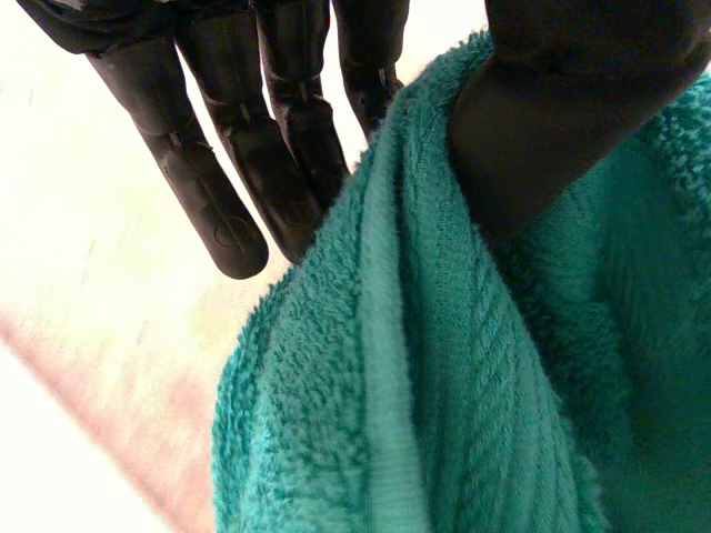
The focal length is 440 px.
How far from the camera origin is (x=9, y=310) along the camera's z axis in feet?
1.65

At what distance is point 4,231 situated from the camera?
1.670ft

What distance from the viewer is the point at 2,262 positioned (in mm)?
504

